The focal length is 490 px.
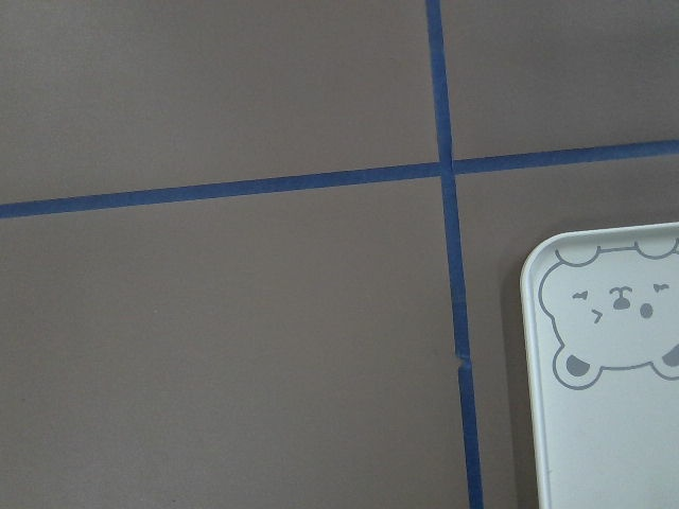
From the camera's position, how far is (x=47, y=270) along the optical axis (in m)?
0.349

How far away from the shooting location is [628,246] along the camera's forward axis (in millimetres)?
338

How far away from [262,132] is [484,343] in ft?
0.700

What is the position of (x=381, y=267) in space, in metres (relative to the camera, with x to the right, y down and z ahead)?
(0.029, 0.007, 0.345)

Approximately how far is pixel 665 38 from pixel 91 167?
16.07 inches

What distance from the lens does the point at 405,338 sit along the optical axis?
0.345 meters

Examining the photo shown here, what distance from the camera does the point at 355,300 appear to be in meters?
0.345

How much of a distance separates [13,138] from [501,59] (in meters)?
0.346

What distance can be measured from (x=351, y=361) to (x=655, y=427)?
215 mm

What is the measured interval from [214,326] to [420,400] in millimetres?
154

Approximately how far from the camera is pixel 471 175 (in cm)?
34.2

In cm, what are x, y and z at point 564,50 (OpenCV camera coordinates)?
(15.5, -14.2, 33.8)

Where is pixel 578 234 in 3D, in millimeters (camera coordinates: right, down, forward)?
(160, -15, 332)

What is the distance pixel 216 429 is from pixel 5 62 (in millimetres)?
300

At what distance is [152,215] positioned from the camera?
347mm

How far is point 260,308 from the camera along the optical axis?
347mm

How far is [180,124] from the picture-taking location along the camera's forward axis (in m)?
0.345

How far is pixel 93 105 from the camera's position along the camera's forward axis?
34.6cm
